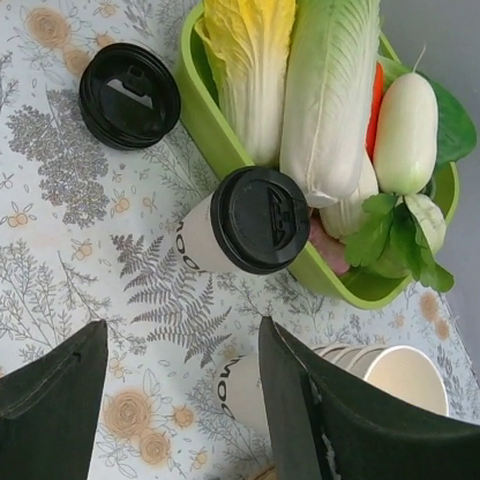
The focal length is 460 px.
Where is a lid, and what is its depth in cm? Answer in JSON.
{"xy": [129, 94], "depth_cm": 42.2}
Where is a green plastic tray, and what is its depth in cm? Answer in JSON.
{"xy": [360, 287], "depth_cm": 49.6}
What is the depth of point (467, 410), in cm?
63.7
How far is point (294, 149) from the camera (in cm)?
39.6
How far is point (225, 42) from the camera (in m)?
0.423
